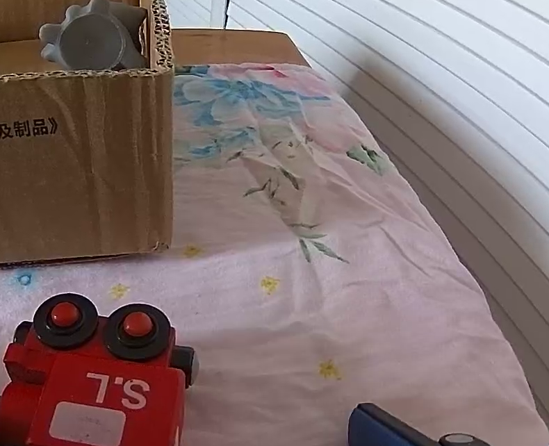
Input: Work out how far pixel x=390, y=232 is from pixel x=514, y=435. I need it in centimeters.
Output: About 10.0 cm.
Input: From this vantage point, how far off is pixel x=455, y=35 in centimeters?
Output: About 36.7 cm.
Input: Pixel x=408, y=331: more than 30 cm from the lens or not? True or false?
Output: False.
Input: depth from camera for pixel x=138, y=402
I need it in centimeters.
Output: About 11.9 cm.
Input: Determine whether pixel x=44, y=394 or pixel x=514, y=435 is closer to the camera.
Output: Pixel x=44, y=394.
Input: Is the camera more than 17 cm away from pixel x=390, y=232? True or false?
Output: True.
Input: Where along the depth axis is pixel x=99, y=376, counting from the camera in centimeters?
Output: About 12.2 cm.
